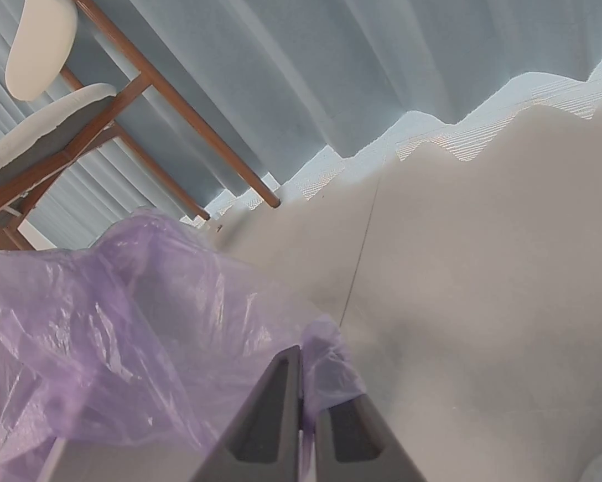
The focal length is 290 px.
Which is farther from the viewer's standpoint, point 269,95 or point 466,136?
point 269,95

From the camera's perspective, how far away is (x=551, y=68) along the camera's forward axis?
0.301m

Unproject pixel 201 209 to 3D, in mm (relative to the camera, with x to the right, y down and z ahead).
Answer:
(-315, -96, 878)

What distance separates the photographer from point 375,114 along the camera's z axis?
48.3cm

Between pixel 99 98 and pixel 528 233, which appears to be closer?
pixel 528 233

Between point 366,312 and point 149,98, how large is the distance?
26.72 inches

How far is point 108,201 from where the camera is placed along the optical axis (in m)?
1.094

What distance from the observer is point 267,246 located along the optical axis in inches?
22.61

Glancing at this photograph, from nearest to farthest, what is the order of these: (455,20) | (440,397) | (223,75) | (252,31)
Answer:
(440,397), (455,20), (252,31), (223,75)

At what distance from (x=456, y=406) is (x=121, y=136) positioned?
0.895m

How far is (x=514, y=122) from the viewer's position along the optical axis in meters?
0.364

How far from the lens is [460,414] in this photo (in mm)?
200

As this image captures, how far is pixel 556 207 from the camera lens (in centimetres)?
24.9

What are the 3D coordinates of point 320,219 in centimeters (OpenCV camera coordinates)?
(3.5, -3.9, 52.6)

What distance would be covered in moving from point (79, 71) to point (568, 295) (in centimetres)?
103.7

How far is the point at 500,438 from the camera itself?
0.554ft

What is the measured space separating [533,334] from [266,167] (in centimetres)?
59.1

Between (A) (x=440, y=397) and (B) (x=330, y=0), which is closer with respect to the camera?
(A) (x=440, y=397)

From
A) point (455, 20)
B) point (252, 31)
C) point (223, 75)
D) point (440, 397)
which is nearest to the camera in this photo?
point (440, 397)

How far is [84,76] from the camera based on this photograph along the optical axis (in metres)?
0.577

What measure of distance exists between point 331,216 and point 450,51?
1.081ft

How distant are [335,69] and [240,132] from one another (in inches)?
9.28

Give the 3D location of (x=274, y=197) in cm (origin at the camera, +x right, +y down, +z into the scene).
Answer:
(-6.1, -10.1, 65.7)
